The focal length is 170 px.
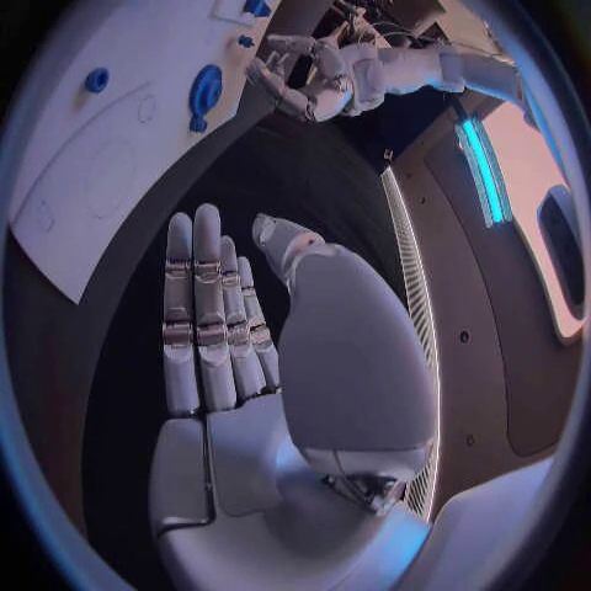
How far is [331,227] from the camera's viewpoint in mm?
1102

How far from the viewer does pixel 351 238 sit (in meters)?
1.21

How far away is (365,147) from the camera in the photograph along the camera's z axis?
2133 mm

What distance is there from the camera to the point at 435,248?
1.36 meters

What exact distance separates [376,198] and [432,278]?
1.05 meters

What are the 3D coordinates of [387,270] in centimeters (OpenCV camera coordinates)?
(94.1, -19.2, 146.3)

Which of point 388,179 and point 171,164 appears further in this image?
point 388,179

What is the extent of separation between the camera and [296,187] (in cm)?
99.5

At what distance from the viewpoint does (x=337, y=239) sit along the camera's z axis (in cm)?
110.1

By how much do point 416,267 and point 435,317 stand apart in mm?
532

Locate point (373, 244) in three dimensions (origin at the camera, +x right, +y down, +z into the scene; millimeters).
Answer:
(770, -377, 1415)

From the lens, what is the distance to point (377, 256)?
1401 millimetres

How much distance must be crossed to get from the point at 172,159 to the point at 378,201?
2.28m

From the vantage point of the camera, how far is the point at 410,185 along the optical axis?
70.21 inches

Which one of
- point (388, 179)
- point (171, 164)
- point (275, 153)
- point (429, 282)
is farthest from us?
point (388, 179)

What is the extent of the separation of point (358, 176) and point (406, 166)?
107.0 centimetres

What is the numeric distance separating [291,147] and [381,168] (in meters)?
2.15

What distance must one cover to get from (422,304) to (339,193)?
1.23m

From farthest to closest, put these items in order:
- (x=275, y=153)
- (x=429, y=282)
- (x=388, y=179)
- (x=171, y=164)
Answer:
(x=388, y=179)
(x=429, y=282)
(x=275, y=153)
(x=171, y=164)

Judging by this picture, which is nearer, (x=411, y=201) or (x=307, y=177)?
(x=307, y=177)

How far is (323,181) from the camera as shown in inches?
47.19

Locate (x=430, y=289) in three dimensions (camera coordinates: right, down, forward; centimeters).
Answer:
(143.2, -3.8, 135.4)

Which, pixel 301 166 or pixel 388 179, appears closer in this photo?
pixel 301 166
